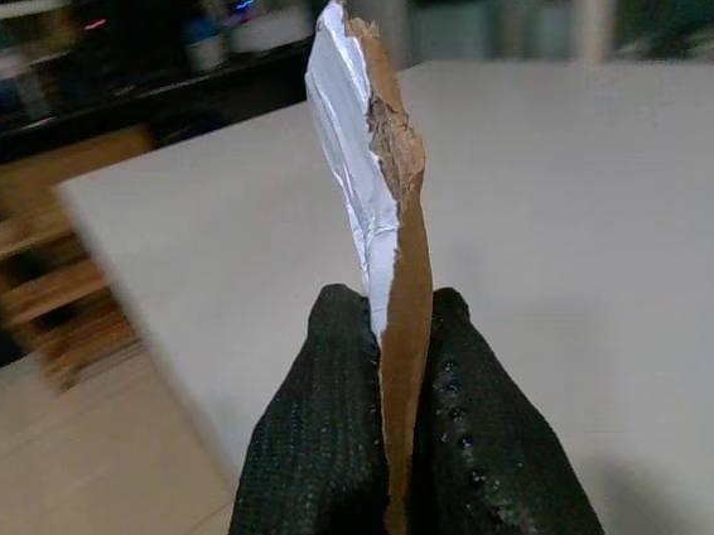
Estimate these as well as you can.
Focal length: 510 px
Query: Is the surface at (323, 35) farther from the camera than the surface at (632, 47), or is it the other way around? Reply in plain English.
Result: Comparing how far the surface at (323, 35) and the surface at (632, 47) are from the camera, the farther is the surface at (632, 47).
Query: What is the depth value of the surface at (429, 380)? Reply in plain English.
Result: As far as I can tell, the surface at (429, 380) is 2.7 inches from the camera.
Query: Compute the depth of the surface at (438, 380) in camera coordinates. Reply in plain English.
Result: The scene depth at the surface at (438, 380) is 2.6 inches.
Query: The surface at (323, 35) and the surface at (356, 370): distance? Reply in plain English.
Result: A straight line from the surface at (323, 35) to the surface at (356, 370) would be 2.7 inches long.
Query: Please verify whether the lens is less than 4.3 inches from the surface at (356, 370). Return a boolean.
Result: True
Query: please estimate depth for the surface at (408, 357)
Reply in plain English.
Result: From where the picture was taken, the surface at (408, 357) is about 2.7 inches away.
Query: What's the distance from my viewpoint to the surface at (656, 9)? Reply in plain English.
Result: The camera sees the surface at (656, 9) at a depth of 39.1 inches.
